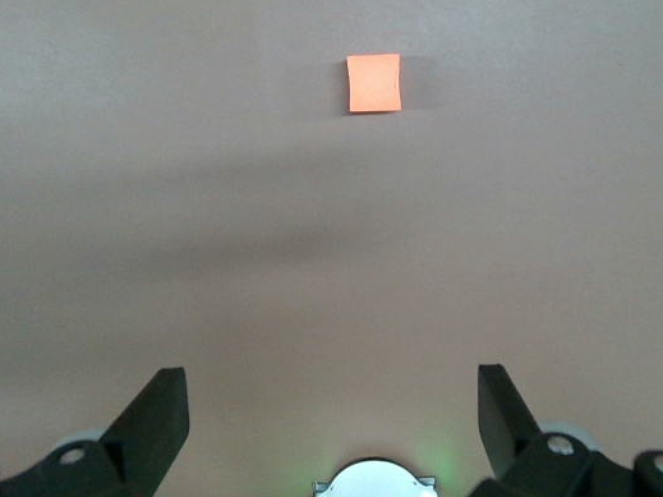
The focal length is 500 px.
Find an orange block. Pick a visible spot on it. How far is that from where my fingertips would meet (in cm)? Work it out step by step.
Where the fingertips would meet: at (333, 372), depth ≈ 16.4 cm
Orange block: at (372, 72), depth ≈ 57.3 cm
Ahead = object depth - fingertip depth = 57.3 - 16.4 = 40.9 cm
Right of the fingertips ≈ 1.8 cm
Down from the fingertips ≈ -19.9 cm
Distance = sqrt(ahead^2 + right^2 + down^2) = sqrt(40.9^2 + 1.8^2 + (-19.9)^2) = 45.5 cm
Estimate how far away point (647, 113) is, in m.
0.614
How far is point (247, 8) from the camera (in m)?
0.599
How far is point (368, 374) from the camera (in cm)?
71.2
